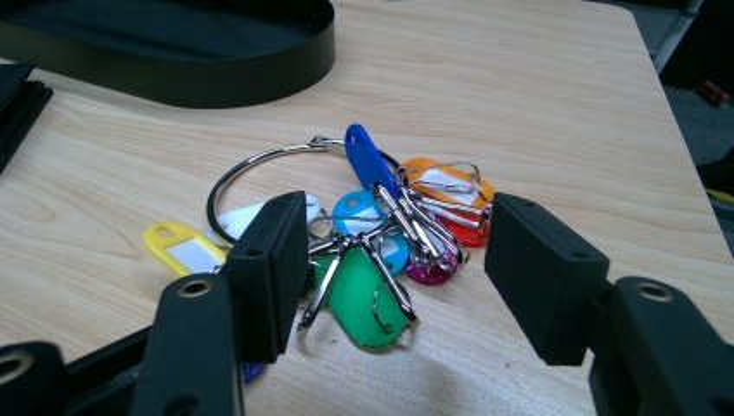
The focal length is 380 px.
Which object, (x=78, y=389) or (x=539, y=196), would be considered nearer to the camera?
(x=78, y=389)

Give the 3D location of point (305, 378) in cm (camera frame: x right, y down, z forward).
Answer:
(-1.9, 5.4, 11.8)

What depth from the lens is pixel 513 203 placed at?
9.3 centimetres

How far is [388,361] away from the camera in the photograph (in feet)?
0.403

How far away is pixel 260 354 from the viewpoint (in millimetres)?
74

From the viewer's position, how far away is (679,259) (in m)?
0.159

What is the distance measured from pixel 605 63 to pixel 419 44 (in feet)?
0.490

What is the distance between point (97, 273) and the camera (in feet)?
0.467

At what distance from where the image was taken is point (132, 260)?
0.147 meters

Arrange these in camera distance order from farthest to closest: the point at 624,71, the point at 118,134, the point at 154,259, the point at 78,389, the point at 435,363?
the point at 624,71 > the point at 118,134 > the point at 154,259 > the point at 435,363 > the point at 78,389

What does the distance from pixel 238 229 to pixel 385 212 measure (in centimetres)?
6.1

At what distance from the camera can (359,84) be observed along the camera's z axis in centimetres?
25.7

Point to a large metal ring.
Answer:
(260, 163)

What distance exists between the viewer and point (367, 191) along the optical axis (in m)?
0.170

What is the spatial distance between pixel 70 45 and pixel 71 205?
123mm

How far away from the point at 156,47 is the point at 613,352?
33.3cm

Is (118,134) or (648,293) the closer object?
(648,293)

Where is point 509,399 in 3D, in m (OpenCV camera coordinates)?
(0.044, 0.059, 0.116)
